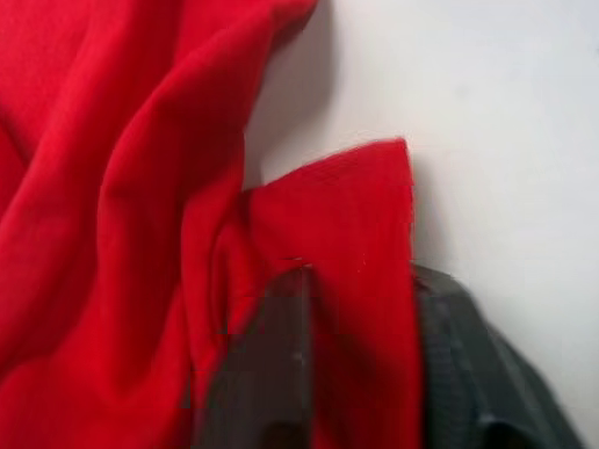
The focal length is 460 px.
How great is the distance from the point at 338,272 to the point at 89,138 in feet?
0.217

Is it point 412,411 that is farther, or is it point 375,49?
point 375,49

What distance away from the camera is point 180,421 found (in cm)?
8.5

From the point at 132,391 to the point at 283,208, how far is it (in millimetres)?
50

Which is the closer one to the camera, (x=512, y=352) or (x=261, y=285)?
(x=512, y=352)

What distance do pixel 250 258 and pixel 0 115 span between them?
0.290ft

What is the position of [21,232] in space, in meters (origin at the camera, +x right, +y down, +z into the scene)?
(-0.063, 0.002, 0.104)

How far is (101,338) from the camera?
0.328 ft

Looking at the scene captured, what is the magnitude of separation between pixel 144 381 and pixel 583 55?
109 mm

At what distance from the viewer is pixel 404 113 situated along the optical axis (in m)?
0.101

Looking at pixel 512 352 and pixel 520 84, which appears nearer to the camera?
pixel 512 352

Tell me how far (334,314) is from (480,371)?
33 mm

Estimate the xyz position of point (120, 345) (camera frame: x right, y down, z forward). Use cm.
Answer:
(-3.8, 2.6, 9.7)

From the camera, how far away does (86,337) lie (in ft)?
0.335

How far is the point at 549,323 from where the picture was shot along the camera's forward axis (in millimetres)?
81

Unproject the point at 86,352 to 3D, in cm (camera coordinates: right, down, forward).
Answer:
(-4.7, 2.8, 10.0)

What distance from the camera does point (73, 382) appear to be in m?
0.097

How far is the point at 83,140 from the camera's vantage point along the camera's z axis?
10.7 cm

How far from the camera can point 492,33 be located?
3.79 inches

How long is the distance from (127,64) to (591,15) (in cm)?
10.0

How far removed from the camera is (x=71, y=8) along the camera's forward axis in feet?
0.423
